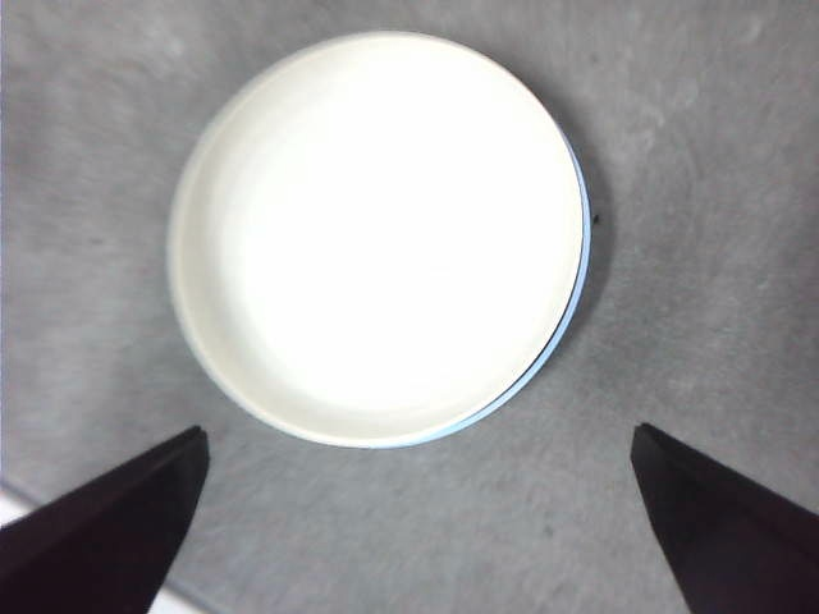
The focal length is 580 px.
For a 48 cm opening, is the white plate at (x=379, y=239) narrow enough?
yes
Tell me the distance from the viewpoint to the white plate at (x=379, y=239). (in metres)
About 0.308 m.
